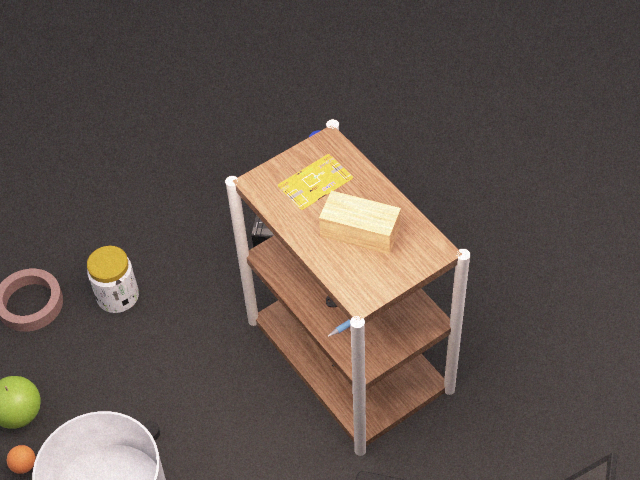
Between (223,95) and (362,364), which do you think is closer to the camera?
(362,364)

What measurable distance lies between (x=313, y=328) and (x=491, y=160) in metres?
0.56

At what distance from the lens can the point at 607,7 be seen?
7.159ft

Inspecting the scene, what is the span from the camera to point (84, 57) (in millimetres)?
2156

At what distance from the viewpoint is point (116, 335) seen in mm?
1786

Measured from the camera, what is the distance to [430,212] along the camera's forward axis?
190.6 centimetres

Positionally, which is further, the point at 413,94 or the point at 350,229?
the point at 413,94

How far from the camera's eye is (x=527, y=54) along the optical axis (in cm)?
211.6

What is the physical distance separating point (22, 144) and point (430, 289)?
77.0cm

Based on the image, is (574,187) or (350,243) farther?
(574,187)

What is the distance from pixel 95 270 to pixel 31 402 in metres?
0.22

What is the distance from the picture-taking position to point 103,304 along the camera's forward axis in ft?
5.88

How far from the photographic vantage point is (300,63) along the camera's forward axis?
2124mm

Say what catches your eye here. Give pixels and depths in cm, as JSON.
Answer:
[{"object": "ball", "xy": [21, 459], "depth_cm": 162.5}]

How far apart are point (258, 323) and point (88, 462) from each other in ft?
1.07

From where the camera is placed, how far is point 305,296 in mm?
1601

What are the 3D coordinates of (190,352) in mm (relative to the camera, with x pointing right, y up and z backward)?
(-198, -172, -1763)

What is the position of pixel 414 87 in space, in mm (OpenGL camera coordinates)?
(170, 274, -2077)
